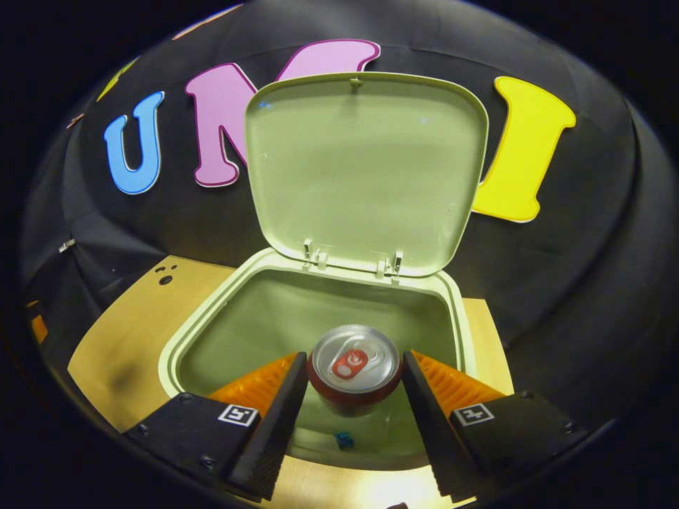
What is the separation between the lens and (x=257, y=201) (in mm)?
210

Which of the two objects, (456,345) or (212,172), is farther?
(212,172)

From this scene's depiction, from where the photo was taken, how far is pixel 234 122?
29.5cm

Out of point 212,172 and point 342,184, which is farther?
point 212,172

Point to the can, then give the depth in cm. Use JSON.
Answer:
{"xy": [354, 362], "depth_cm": 10.3}

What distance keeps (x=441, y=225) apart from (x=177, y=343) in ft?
0.774

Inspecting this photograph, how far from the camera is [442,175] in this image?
15.0cm

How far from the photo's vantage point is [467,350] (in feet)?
0.391

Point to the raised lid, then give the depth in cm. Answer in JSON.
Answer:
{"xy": [365, 162], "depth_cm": 16.4}

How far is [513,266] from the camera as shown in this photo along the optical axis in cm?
39.0

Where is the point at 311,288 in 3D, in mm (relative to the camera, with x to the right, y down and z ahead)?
(-33, 45, 267)

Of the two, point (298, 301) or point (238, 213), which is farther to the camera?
point (238, 213)

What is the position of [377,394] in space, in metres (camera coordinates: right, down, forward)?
(0.018, 0.079, 0.093)

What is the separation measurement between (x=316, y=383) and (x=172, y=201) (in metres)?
0.588

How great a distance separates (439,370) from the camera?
4.05 inches

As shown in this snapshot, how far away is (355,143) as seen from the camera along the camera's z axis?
0.155m

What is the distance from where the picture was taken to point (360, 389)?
0.092 meters

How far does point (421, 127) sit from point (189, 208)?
0.543 m

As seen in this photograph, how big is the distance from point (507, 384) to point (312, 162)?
1.799ft
